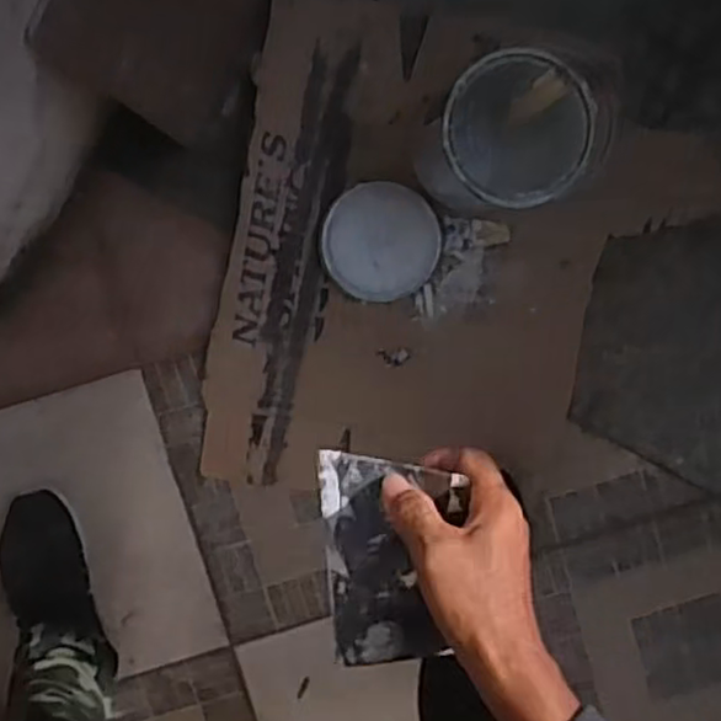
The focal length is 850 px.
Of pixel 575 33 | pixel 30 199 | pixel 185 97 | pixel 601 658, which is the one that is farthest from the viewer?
pixel 601 658

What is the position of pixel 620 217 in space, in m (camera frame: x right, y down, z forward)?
(0.354, -0.197, 1.174)

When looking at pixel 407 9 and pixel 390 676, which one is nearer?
pixel 407 9

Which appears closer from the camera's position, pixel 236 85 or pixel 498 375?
pixel 236 85

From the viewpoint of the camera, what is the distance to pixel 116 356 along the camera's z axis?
44.27 inches

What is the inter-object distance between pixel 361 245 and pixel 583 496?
1.618ft

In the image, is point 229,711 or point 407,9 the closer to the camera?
point 407,9

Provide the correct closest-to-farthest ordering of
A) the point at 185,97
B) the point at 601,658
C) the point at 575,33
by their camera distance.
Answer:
the point at 185,97, the point at 575,33, the point at 601,658

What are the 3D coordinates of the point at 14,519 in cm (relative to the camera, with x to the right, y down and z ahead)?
(-45.4, 20.8, 108.9)

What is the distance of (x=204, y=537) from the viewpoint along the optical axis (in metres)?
1.178

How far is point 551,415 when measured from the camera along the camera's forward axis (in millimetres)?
1212

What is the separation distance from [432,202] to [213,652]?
0.705 m

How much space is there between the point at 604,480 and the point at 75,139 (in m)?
0.862

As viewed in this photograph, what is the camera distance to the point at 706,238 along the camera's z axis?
1197 millimetres

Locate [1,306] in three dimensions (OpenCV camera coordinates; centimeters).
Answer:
(-46.8, -7.0, 107.7)

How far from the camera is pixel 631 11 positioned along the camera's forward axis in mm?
1157

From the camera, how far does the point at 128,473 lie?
116.0 cm

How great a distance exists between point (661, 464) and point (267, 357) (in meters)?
0.597

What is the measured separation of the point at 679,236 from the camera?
1.196m

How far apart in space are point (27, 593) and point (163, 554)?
18.4 cm

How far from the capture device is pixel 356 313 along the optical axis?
1151 mm

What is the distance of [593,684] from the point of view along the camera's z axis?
1.306 m

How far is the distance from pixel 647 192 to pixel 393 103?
371mm
